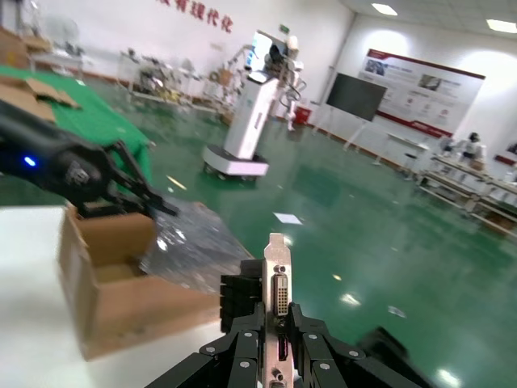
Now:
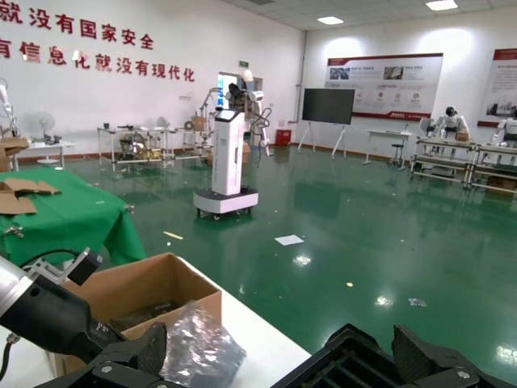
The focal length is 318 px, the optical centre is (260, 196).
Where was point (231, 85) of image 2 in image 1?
[273, 47]
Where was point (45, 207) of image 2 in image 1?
[65, 119]
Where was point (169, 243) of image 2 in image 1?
[170, 189]
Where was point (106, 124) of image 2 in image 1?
[131, 51]
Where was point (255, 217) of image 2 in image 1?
[258, 187]
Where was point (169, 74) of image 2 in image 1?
[206, 17]
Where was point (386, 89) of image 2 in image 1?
[417, 96]
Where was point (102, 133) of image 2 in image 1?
[125, 59]
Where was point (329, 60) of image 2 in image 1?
[371, 50]
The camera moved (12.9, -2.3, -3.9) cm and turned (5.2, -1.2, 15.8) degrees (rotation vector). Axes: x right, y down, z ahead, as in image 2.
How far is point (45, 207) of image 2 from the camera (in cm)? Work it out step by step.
Match in image 1: (65, 119)
Lens distortion: small
Without the rotation = (65, 119) rotated by (-5.2, 1.2, -15.8) degrees = (67, 203)
Disparity in x = 67 - 45 = 22 px
Pixels from centre = 67 - 260 = -193 px
Depth = (focal length * move right - pixels from centre * move ahead) / disparity = (318 * 12.9 - (-193) * (-3.9)) / 22 = (4102.2 - 752.7) / 22 = 3349.5 / 22 = 152.2 cm
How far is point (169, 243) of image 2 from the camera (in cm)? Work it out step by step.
Match in image 1: (170, 189)
Lens distortion: small
Without the rotation = (170, 189) rotated by (-5.2, 1.2, -15.8) degrees = (182, 241)
Disparity in x = 182 - 169 = 13 px
Pixels from centre = 182 - 260 = -78 px
Depth = (focal length * move right - pixels from centre * move ahead) / disparity = (318 * 12.9 - (-78) * (-3.9)) / 13 = (4102.2 - 304.2) / 13 = 3798 / 13 = 292.2 cm
